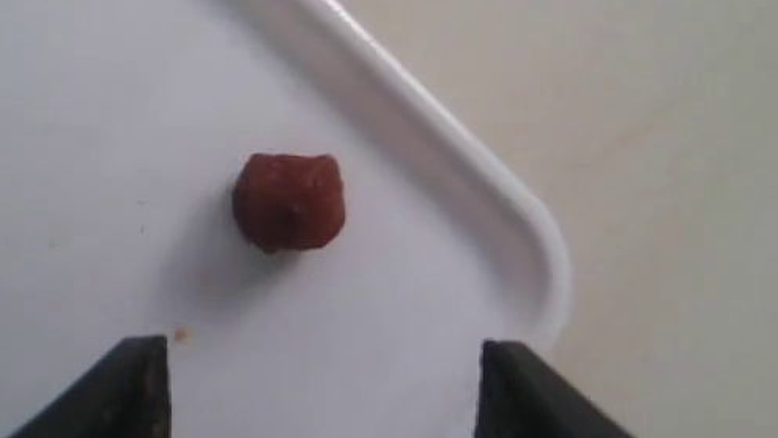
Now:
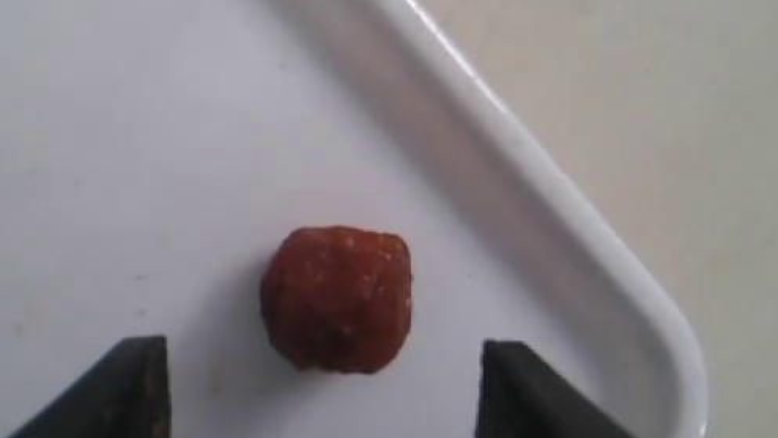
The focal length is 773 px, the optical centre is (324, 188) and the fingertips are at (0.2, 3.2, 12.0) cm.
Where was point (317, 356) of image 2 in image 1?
[278, 236]
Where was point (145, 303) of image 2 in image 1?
[145, 223]
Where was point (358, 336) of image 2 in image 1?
[307, 218]
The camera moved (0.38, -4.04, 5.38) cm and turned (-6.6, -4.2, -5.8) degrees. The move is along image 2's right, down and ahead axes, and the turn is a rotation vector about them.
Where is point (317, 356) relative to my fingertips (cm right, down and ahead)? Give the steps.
Same point in image 1: (278, 236)
Lens distortion: small
Corrected for the turn = (278, 236) rotated by (6.6, 4.2, 5.8) degrees = (335, 145)
Parallax in y = 145 - 356 = -211 px
Pixels from centre = 145 - 188 = -43 px
Depth = (focal length * move down - pixels from centre * move ahead) / parallax = (773 * (-4.04) - (-43) * 5.38) / (-211) = (-3122.92 - (-231.34)) / (-211) = -2891.58 / (-211) = 13.7 cm
Right of the camera = (x - centre x) * depth / focal length = (317 - 324) * 13.7 / 773 = -0.1 cm
Down from the camera = (y - centre y) * depth / focal length = (356 - 188) * 13.7 / 773 = 3.0 cm
Offset = (right, down, depth) - fingertips = (-0.1, 3.0, 13.7) - (0.2, 3.2, 12.0) = (-0.3, -0.2, 1.7) cm
Is that point where the fingertips would close? no
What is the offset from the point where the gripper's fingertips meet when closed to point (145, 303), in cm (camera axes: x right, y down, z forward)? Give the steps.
Same point in image 1: (145, 223)
Lens distortion: small
Corrected for the turn = (145, 223) rotated by (6.6, 4.2, 5.8) degrees = (205, 119)
Parallax in y = 119 - 303 = -184 px
Pixels from centre = 119 - 188 = -69 px
Depth = (focal length * move down - pixels from centre * move ahead) / parallax = (773 * (-4.04) - (-69) * 5.38) / (-184) = (-3122.92 - (-371.22)) / (-184) = -2751.7 / (-184) = 15.0 cm
Right of the camera = (x - centre x) * depth / focal length = (145 - 324) * 15.0 / 773 = -3.5 cm
Down from the camera = (y - centre y) * depth / focal length = (303 - 188) * 15.0 / 773 = 2.2 cm
Offset = (right, down, depth) - fingertips = (-3.5, 2.2, 15.0) - (0.2, 3.2, 12.0) = (-3.7, -1.0, 3.0) cm
Is that point where the fingertips would close? no
